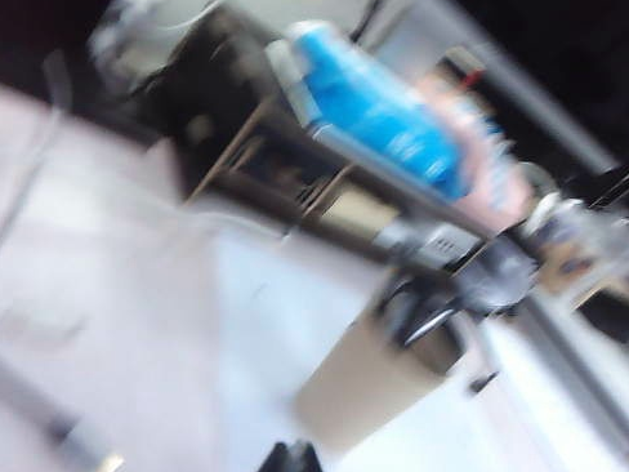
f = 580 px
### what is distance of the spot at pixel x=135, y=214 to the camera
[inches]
About 17.8 in.

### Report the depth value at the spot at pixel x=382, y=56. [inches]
About 25.7 in.

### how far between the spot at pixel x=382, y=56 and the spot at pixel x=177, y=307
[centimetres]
About 39.1 cm.

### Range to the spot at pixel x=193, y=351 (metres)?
About 0.385 m.

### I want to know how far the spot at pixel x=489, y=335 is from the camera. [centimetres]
About 76.6 cm.

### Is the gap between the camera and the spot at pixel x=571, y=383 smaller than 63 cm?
No.

